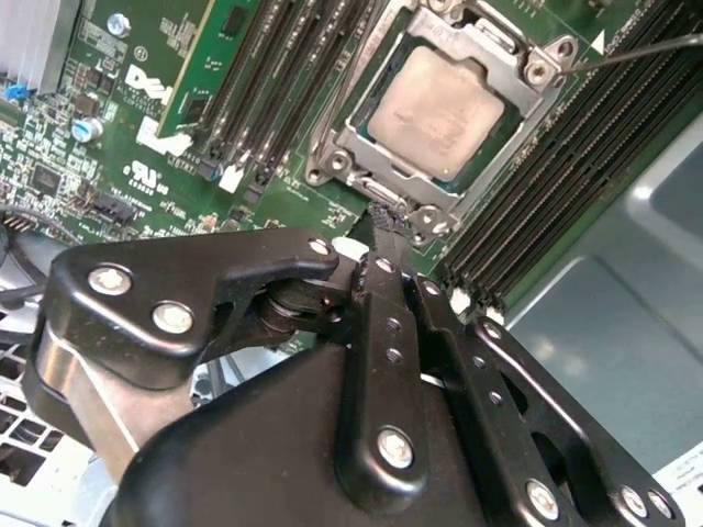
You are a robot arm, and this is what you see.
depth to the spot at (526, 234): 20.0 cm
farther object (the spot at (271, 446) | the spot at (135, 22)): The spot at (135, 22)
the spot at (160, 147) depth (from camera): 18.6 cm
greater camera distance (the spot at (607, 401), the spot at (42, 469)): The spot at (42, 469)
spatial distance the spot at (684, 52) to the spot at (160, 147): 21.1 cm
distance the spot at (607, 401) to the spot at (526, 234): 7.9 cm
the spot at (684, 52) range from camera: 16.3 cm
